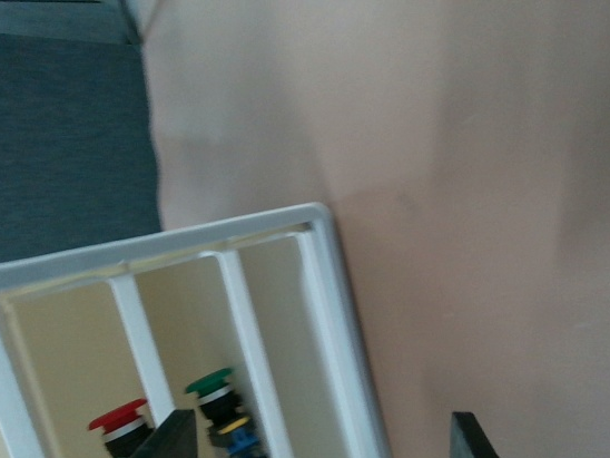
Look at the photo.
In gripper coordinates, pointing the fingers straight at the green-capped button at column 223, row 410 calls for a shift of 90 millimetres to the left and 61 millimetres down.
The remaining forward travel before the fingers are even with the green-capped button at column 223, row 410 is 166 millimetres.
